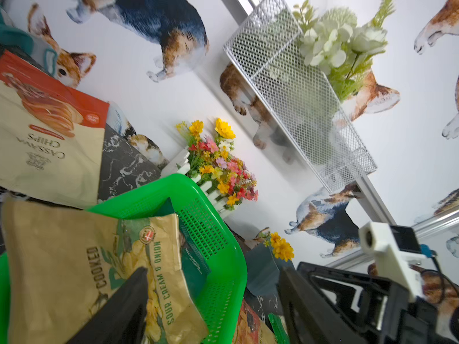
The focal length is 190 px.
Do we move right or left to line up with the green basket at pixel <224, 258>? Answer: right
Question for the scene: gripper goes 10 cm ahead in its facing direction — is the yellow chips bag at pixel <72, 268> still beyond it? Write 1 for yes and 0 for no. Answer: 0
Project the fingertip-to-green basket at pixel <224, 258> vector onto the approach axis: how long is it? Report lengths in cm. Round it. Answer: 26
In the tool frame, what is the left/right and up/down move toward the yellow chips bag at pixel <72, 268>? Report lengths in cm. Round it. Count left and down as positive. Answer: (15, 9)
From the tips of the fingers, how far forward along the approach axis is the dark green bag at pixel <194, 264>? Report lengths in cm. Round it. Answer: 23
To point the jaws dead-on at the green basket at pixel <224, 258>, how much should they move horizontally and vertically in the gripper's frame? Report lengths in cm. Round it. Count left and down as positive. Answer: (-2, 31)
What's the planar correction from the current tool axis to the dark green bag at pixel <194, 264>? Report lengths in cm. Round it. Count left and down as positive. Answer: (5, 28)
